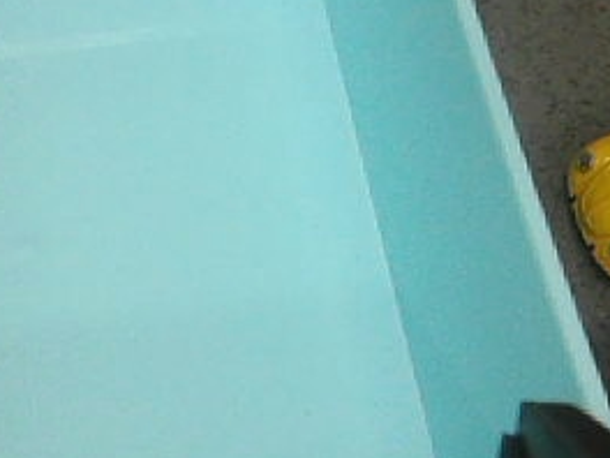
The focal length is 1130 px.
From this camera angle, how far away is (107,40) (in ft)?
1.247

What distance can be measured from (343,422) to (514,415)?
0.074 m

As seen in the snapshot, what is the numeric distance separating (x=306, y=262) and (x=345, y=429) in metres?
0.053

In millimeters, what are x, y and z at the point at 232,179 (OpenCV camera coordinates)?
(-23, -16, 356)

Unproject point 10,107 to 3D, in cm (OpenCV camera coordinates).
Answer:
(-9.6, -4.0, 36.3)

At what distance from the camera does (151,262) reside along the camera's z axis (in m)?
0.339

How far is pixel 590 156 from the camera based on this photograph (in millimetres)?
352

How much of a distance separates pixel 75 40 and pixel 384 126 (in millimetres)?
116

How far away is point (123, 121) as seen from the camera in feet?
1.195

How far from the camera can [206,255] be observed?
1.122ft

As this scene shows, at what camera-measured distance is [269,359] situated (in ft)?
1.070

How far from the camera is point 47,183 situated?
0.350 m

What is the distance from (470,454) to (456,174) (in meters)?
0.071

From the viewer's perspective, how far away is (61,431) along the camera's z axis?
1.018ft

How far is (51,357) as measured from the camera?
0.321 metres

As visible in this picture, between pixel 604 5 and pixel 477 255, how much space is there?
17.5 cm

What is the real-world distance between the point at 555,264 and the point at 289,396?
113 millimetres

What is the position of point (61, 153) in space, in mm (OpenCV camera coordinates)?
(-78, -24, 356)
